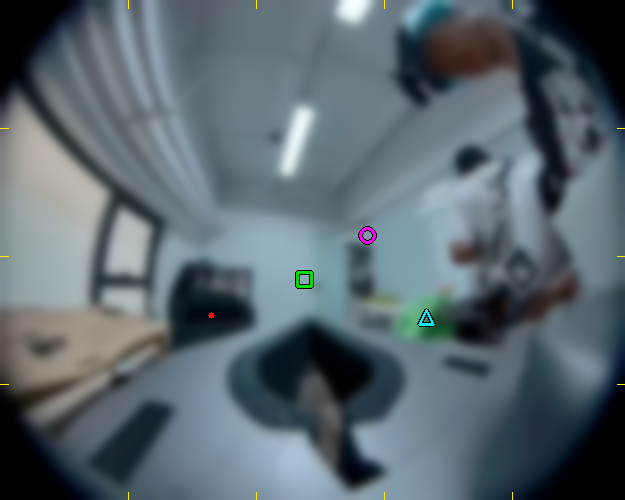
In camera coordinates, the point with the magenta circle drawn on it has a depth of 3.44 meters.
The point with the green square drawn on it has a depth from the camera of 3.06 meters.
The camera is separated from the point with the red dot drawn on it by 0.71 meters.
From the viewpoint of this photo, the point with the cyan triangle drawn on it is 0.18 meters away.
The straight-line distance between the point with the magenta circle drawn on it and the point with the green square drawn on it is 1.83 meters.
